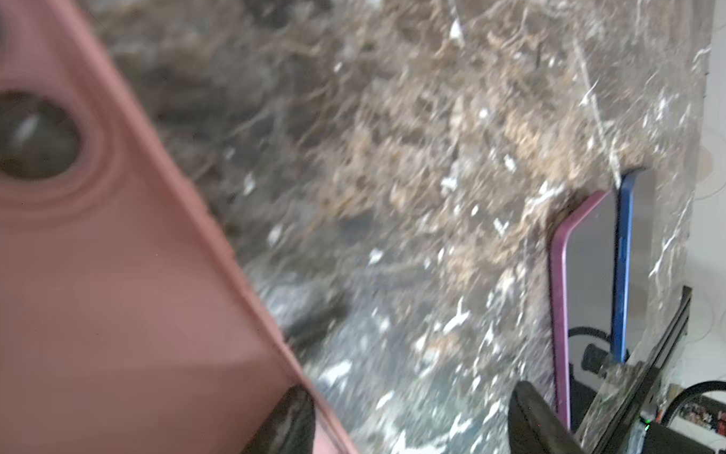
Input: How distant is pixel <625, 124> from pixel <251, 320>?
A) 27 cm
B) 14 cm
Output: A)
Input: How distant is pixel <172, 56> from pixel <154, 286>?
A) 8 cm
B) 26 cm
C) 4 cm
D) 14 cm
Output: C)
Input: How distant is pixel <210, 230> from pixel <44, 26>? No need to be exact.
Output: 4 cm
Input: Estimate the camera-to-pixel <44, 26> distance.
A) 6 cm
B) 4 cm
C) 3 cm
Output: A)
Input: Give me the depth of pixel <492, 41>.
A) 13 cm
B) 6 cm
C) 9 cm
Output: A)
